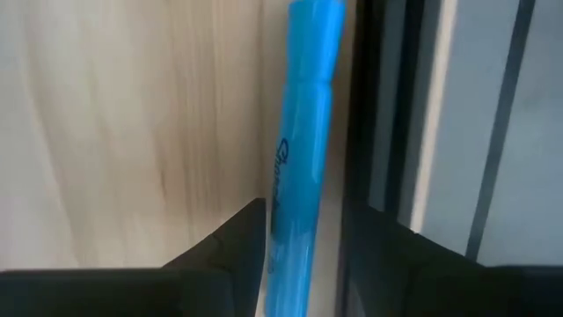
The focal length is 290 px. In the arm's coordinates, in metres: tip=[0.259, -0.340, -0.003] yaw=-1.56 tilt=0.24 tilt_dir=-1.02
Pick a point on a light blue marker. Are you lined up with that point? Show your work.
Light blue marker: pixel (303, 150)
Going straight down, the gripper lands at: (306, 208)
Error right in the picture ≈ -0.006 m
Error up in the picture ≈ 0.026 m
Picture right, in the arm's axes = (cos(yaw), sin(yaw)) = (cos(-1.56), sin(-1.56)) = (0.011, -1.000)
Picture up, in the arm's axes = (-sin(yaw), cos(yaw)) = (1.000, 0.011)
Move = error right * picture right + error up * picture up = -0.006 * (0.011, -1.000) + 0.026 * (1.000, 0.011) = (0.026, 0.006) m
New position = tip + move = (0.259, -0.340) + (0.026, 0.006) = (0.285, -0.334) m
Length of the move = sqrt(0.026^2 + 0.006^2) = 0.027 m
Lined up (within 0.02 m)? 0.027 >= 0.02, so no
